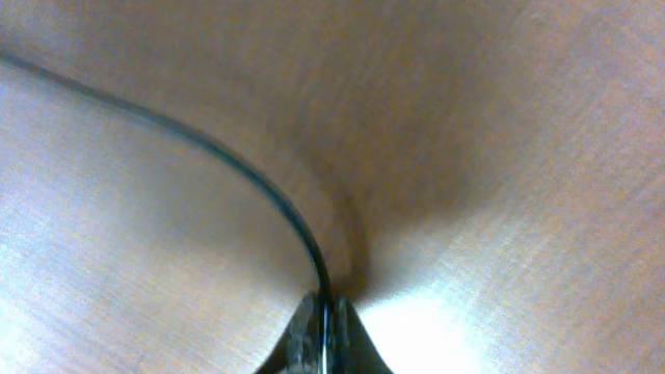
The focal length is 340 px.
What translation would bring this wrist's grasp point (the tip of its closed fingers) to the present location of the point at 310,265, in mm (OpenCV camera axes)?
(-5, -12, 1)

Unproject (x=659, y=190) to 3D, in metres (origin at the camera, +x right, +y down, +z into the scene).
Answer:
(0.084, 0.001, 0.085)

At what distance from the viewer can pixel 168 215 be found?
97mm

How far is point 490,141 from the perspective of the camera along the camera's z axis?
8.6cm

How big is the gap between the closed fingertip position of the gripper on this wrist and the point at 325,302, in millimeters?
3

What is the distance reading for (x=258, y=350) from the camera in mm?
103

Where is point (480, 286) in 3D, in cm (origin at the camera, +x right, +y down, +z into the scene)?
(4.2, 2.8, 9.3)

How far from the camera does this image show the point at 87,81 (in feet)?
0.299

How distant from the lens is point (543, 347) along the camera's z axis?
95 millimetres

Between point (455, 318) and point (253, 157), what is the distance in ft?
0.239

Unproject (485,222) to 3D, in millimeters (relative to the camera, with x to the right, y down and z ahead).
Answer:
(42, 10, 90)

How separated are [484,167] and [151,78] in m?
0.091

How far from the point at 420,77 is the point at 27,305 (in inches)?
5.43

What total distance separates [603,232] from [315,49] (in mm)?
89

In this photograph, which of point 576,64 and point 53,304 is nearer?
point 576,64

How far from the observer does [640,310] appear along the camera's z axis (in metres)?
0.091

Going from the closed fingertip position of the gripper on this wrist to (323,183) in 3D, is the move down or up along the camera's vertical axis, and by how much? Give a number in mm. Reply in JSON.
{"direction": "up", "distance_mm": 36}

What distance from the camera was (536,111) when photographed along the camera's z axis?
84mm

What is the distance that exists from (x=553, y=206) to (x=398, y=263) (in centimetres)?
4.3

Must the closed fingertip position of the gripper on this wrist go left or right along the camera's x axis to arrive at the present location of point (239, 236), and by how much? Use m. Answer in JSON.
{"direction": "left", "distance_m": 0.025}

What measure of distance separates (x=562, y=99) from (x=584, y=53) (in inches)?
0.45

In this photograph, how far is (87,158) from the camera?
0.095 metres

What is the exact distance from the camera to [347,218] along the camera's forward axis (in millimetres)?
93
